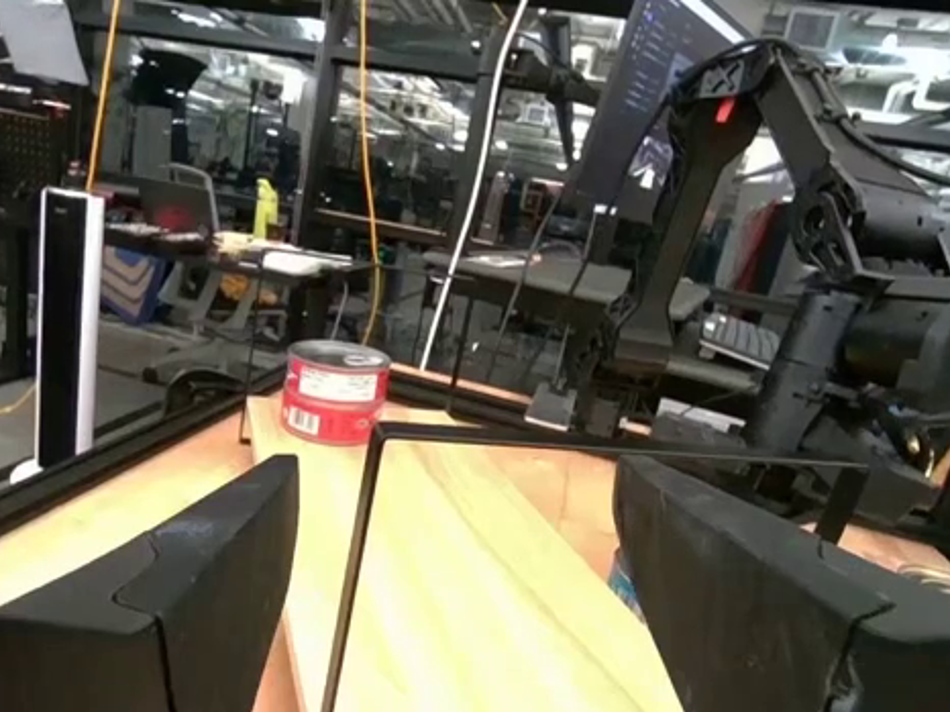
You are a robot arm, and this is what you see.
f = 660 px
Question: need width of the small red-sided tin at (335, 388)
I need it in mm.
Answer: Roughly 81mm

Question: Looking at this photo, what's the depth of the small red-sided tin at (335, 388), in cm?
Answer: Roughly 51.9cm

